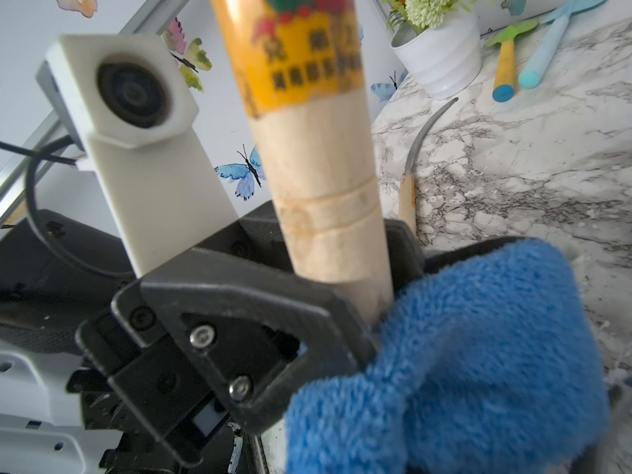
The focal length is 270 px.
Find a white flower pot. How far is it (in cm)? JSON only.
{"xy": [441, 58], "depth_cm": 40.0}
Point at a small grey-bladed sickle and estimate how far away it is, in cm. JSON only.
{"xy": [436, 115], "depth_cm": 45.3}
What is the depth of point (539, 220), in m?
0.254
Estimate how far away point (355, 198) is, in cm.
5.2
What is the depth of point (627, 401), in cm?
16.3
